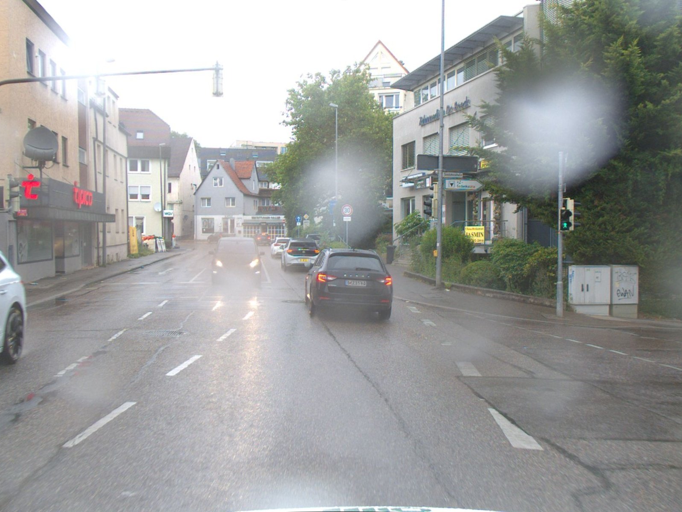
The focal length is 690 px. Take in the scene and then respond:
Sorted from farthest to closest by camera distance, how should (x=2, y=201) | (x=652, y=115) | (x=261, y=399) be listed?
(x=2, y=201), (x=652, y=115), (x=261, y=399)

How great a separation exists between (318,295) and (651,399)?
7347 mm

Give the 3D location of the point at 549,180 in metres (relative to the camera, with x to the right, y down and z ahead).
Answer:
(6.22, -2.15, 20.52)

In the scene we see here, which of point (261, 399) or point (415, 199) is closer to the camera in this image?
point (261, 399)

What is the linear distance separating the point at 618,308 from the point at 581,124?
5.42m

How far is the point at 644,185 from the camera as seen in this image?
1992cm

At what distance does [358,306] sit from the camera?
1397 cm

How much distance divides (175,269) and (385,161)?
73.9 feet

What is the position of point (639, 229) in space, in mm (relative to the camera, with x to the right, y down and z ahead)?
(8800, -754, 20310)

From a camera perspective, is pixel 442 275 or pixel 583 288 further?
pixel 442 275

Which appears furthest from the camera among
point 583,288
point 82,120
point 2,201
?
point 82,120

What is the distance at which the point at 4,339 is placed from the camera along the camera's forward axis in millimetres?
8559

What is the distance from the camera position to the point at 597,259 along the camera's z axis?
21.1m

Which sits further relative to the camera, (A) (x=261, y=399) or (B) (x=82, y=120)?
(B) (x=82, y=120)

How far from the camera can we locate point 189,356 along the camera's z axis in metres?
9.51

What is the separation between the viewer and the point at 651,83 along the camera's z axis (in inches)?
764

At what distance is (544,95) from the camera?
20878mm

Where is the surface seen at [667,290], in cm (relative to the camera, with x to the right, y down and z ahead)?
(1037, 104, 2185)

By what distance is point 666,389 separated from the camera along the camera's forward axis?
8598 millimetres

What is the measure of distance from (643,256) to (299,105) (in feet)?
115

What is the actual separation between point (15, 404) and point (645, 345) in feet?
35.8

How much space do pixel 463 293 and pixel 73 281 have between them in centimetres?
1355

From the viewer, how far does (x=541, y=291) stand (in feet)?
75.5
